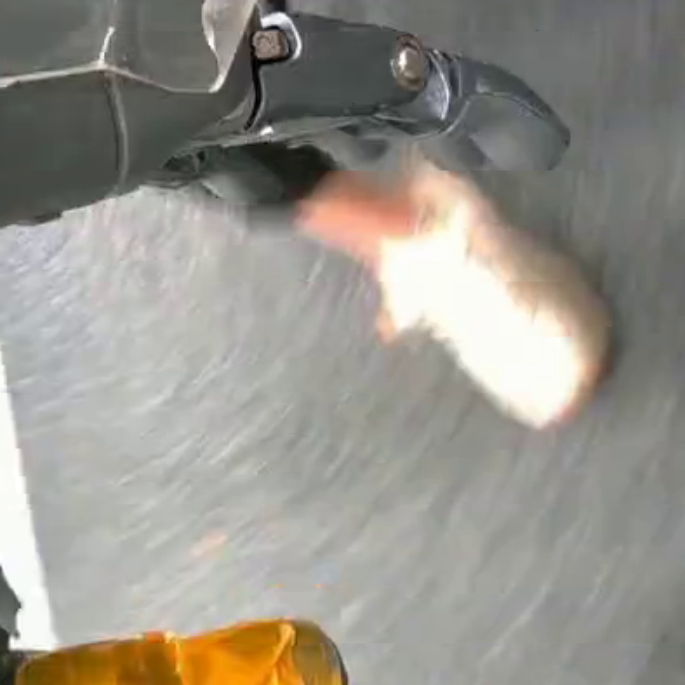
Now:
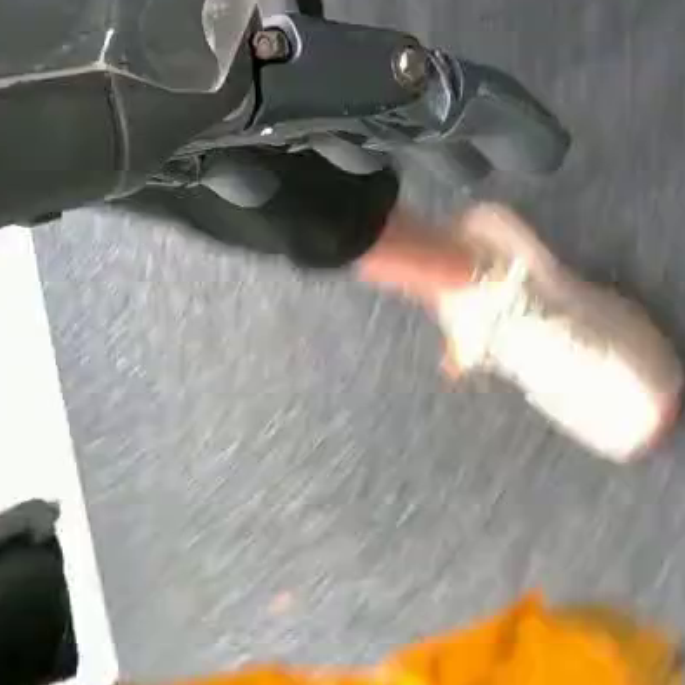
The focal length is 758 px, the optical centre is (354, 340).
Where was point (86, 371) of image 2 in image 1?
[21, 307]
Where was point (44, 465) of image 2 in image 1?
out of view
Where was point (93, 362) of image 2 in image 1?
[28, 298]
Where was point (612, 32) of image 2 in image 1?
[568, 4]
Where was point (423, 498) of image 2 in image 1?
[352, 448]
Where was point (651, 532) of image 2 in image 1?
[565, 490]
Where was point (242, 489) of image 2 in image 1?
[174, 433]
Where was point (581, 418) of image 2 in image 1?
[508, 377]
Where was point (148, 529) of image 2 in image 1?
[77, 469]
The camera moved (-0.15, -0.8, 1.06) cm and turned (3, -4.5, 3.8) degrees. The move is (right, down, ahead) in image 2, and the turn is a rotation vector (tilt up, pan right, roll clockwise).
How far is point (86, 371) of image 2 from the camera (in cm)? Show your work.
Match in image 1: (21, 307)
Lens distortion: small
With the camera's turn undone = (21, 307) rotated by (-3, 4.5, -3.8) degrees = (90, 367)
Parallax in x = 90 - 86 = 4 px, too small to triangulate
Depth by eye ≈ 120.4 cm
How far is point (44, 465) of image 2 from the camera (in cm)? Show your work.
Match in image 1: out of view, so can't triangulate
Depth by eye ≈ 121.6 cm
